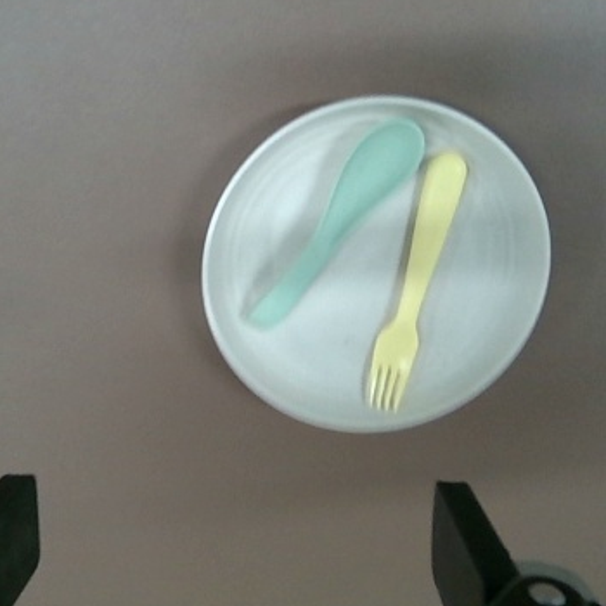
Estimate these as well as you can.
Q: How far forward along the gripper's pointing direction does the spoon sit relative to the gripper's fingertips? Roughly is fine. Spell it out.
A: twenty-one centimetres
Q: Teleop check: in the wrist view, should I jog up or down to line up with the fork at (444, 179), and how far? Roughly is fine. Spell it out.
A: nine centimetres up
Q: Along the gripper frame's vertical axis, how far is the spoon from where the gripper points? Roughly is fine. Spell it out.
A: ten centimetres up
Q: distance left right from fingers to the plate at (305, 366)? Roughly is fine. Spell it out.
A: three centimetres right
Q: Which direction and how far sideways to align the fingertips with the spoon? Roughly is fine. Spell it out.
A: seven centimetres right
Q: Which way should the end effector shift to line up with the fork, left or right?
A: right
